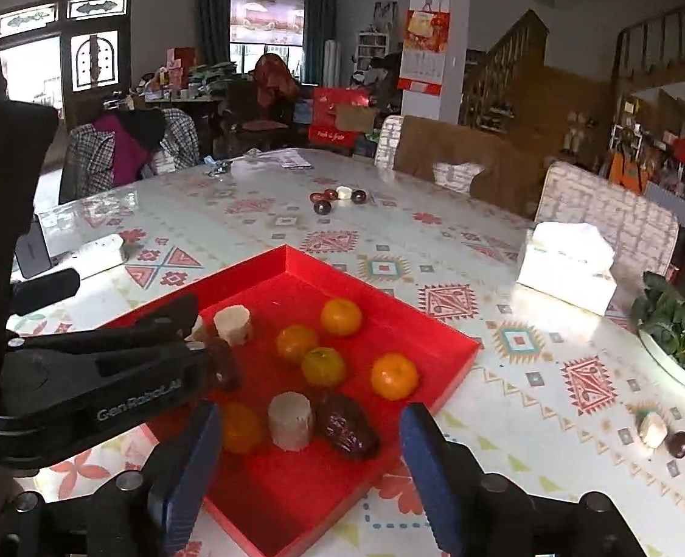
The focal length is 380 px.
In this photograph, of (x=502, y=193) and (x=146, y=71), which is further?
(x=146, y=71)

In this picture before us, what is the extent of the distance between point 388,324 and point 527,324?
0.17 m

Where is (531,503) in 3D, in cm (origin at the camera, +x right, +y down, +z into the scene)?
(4.5, 5.0, 6.6)

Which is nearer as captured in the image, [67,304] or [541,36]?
[67,304]

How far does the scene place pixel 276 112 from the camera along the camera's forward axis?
3.54m

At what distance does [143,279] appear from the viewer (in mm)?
394

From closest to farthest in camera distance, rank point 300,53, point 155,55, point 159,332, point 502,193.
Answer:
point 159,332
point 502,193
point 155,55
point 300,53

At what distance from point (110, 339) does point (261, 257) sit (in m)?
0.28

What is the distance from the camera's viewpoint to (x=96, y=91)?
12.595 ft

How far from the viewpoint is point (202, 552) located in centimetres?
15.8

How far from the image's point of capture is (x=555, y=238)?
452mm

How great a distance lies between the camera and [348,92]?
8.963 ft

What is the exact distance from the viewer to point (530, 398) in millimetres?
291

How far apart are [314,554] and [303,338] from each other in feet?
0.54

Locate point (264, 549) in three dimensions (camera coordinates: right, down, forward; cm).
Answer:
(-4.1, 15.2, 16.6)

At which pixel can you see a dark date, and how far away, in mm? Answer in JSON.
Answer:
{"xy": [349, 430], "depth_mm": 220}

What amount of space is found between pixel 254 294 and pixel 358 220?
0.26m

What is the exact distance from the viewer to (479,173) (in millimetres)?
947
